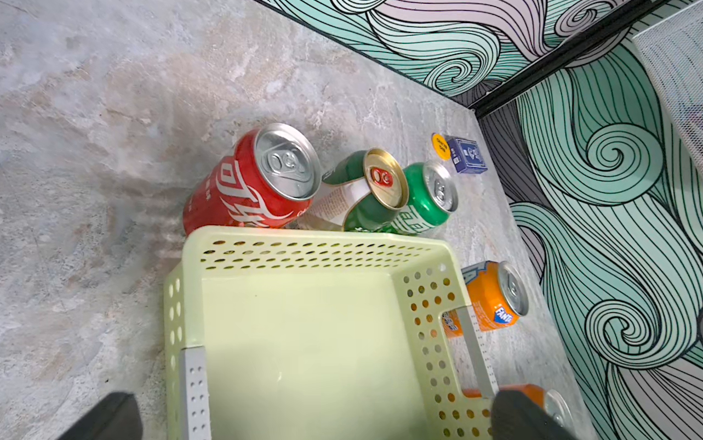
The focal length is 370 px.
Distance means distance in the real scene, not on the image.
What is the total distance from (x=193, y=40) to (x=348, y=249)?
0.263 m

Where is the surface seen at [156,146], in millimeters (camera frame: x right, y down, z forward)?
(-170, -60, 300)

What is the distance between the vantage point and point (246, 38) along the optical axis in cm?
42.5

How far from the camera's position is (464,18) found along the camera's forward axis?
2.153 ft

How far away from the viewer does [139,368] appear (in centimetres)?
24.0

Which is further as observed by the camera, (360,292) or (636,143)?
(636,143)

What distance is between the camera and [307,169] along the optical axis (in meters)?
0.255

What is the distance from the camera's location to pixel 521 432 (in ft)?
0.289

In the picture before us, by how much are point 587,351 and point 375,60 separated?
0.667 metres

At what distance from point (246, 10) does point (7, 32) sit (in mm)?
262

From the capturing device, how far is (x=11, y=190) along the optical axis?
8.64 inches

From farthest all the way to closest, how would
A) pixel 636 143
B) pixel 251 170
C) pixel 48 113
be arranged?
1. pixel 636 143
2. pixel 48 113
3. pixel 251 170

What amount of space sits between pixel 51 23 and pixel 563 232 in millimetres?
879

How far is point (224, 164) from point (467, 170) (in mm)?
559

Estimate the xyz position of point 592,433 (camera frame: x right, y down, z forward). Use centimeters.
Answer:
(41.6, 34.6, 71.0)

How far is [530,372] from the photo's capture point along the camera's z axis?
0.622 meters

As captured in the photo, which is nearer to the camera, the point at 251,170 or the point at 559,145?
the point at 251,170

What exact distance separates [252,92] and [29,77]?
0.204 metres

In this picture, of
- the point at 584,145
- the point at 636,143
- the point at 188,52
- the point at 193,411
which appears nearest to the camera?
the point at 193,411

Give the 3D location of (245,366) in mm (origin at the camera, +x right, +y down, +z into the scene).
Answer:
(-86, 107, 289)

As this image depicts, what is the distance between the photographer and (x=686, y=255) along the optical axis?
68.8cm

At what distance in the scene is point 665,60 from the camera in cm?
63.4

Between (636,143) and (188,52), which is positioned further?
(636,143)
